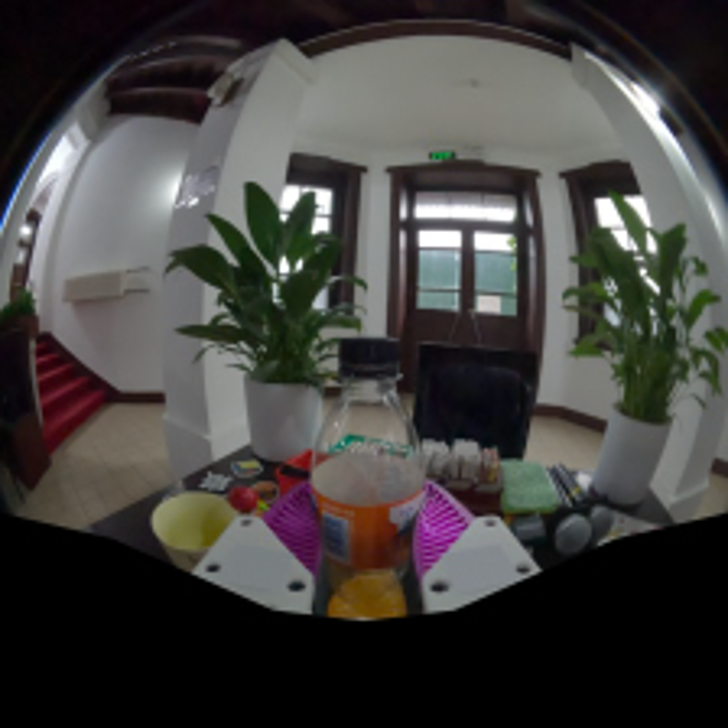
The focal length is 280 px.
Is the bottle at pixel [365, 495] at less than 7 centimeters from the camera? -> no
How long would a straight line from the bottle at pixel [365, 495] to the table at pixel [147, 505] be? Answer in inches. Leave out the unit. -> 16.6
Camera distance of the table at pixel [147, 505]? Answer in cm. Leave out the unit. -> 28.7
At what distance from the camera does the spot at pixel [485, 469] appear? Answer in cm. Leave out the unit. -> 37.1
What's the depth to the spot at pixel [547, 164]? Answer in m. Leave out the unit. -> 2.269
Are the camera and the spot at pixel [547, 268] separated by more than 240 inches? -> no
